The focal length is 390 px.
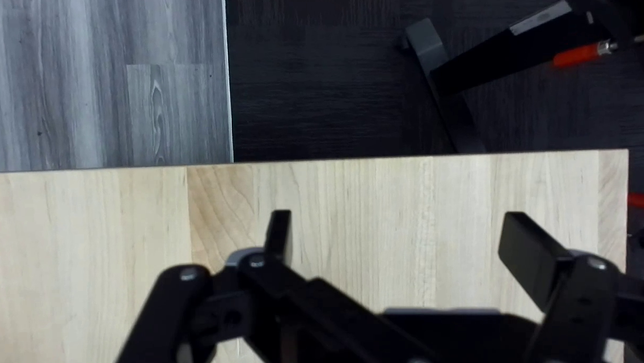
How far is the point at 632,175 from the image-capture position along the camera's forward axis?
4.143ft

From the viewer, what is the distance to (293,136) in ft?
3.657

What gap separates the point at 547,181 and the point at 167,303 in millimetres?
279

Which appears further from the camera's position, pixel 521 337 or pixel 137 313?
pixel 137 313

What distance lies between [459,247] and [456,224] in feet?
0.057

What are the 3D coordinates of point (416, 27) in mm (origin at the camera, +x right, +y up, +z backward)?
(264, 430, -1083)

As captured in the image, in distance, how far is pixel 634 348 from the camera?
0.114m

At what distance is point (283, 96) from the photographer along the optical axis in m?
1.105

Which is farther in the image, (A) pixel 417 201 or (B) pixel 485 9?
(B) pixel 485 9

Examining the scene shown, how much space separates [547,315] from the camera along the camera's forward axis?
86mm

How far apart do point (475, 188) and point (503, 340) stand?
20.6 centimetres

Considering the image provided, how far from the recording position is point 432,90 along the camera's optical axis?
3.509 ft

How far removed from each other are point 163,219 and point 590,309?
23.7cm

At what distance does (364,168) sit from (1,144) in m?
1.178

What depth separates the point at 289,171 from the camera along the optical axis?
0.263m

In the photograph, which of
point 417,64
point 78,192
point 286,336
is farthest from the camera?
point 417,64

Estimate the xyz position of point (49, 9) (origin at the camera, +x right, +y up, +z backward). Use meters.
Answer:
(-0.716, 0.453, -1.032)

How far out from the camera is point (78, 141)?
106.2 centimetres

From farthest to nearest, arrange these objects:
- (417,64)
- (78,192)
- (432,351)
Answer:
(417,64) → (78,192) → (432,351)

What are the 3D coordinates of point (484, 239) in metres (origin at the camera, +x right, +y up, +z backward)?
(0.118, -0.042, -0.281)

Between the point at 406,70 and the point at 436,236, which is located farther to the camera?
the point at 406,70

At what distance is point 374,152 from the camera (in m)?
1.148

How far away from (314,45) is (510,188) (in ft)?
3.040
